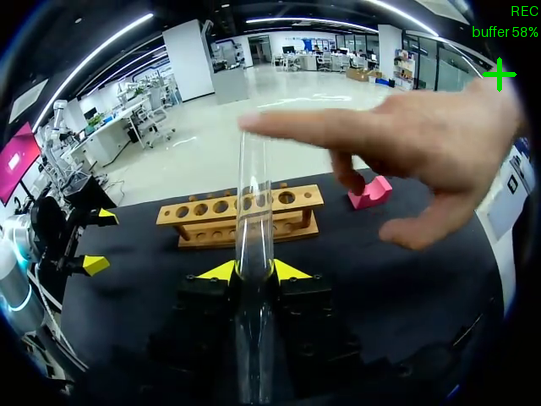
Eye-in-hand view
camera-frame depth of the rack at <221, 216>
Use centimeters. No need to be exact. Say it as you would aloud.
twenty-two centimetres
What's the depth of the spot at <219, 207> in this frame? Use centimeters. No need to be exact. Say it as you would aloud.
twenty-four centimetres
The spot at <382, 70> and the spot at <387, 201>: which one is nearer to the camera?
the spot at <387, 201>
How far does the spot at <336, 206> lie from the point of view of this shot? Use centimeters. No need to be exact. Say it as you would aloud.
thirty-one centimetres
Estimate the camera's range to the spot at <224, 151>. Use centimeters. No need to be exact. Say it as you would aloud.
two hundred one centimetres
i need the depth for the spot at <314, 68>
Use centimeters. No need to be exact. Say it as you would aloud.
four hundred seventy-seven centimetres
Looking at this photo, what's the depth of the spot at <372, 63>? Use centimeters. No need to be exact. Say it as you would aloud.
three hundred seventy-six centimetres
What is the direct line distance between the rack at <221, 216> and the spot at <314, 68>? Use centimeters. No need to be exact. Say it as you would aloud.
six hundred sixty-three centimetres
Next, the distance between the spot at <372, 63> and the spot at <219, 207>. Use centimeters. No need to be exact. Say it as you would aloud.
six hundred eighty-five centimetres
